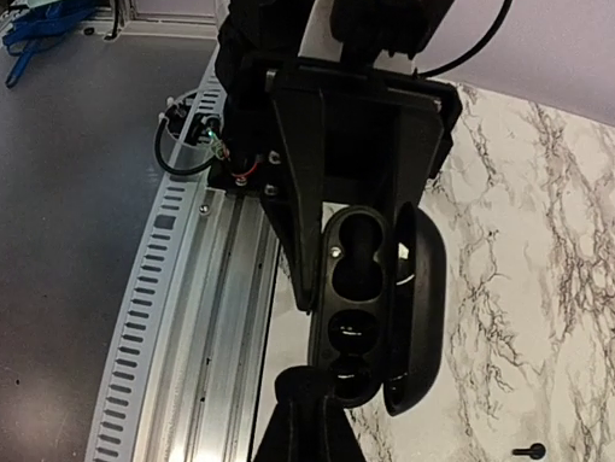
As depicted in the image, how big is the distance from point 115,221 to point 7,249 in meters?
0.121

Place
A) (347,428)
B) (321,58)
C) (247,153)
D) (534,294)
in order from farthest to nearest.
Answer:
(534,294) → (247,153) → (321,58) → (347,428)

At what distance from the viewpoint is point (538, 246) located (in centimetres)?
41.2

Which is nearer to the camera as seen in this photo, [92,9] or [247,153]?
[247,153]

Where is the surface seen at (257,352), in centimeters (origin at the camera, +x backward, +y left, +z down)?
(-32.8, 4.0, 9.9)

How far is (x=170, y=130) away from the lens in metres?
0.439

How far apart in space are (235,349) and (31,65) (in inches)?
19.62

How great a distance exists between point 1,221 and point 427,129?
41.8 centimetres

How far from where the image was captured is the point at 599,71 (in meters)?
0.550

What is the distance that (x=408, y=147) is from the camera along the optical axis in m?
0.152

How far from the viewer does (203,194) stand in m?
0.399

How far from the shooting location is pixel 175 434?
11.24 inches

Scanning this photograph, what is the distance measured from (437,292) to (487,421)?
0.273 meters

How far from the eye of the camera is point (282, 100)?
0.151m

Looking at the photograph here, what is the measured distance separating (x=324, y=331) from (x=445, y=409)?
9.86 inches

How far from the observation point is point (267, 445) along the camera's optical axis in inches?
2.93

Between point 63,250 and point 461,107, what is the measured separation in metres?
0.357

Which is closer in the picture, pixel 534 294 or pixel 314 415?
pixel 314 415

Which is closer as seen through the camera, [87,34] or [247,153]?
[247,153]

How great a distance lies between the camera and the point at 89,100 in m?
0.452

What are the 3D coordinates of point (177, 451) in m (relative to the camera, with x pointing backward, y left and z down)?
(-0.279, 0.098, 0.170)

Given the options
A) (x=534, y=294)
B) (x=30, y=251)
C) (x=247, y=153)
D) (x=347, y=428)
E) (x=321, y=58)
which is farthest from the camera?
(x=534, y=294)

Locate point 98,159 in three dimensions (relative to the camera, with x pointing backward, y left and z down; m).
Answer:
(-0.407, 0.227, -0.075)
